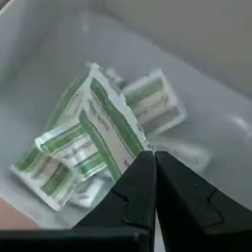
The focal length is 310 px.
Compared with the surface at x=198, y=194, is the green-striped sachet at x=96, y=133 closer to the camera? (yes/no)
No.
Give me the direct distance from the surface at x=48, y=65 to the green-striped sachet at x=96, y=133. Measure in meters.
Best guess: 0.061 m.
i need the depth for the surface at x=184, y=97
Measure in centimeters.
19.8 cm from the camera.
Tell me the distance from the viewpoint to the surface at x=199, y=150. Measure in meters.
It's 0.187 m away.
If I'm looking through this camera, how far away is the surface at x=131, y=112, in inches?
6.9 in.
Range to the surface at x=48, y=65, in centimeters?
19.8 cm, roughly.
